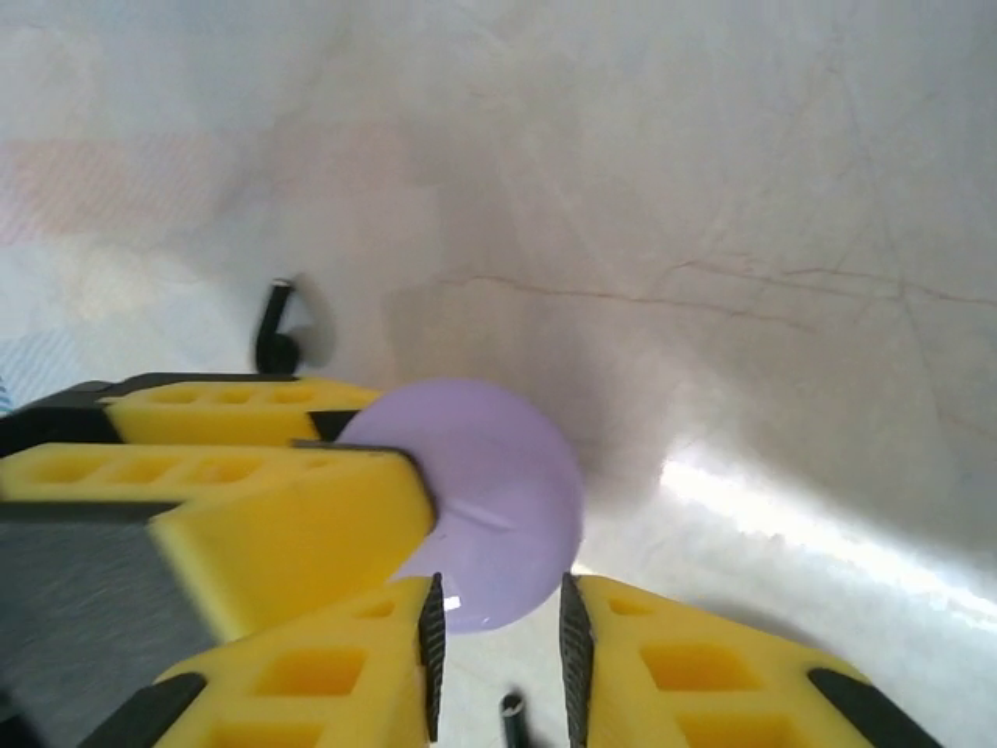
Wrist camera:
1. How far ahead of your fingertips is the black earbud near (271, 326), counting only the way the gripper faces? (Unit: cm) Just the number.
9.3
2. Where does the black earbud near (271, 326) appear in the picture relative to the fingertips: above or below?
above
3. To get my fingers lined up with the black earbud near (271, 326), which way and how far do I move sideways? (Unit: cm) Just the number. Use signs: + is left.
+6.4
